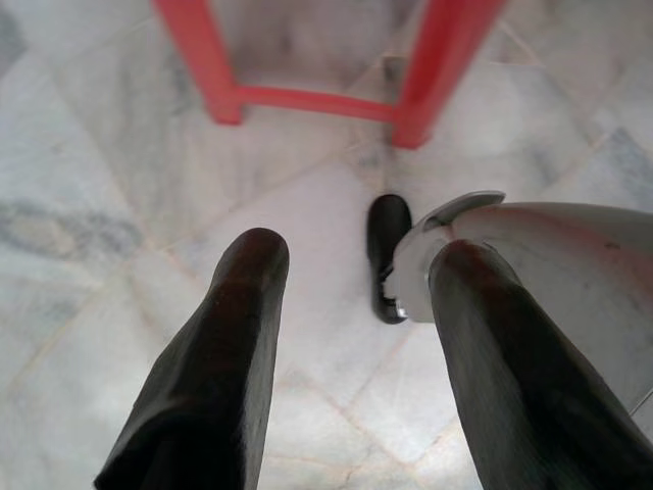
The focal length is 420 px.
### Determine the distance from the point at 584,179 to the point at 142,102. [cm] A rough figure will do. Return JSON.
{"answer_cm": 70}

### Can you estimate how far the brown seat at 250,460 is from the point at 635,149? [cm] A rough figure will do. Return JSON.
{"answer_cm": null}

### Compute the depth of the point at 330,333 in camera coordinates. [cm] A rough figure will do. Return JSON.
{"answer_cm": 66}

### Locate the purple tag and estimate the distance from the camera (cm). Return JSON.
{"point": null, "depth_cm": null}

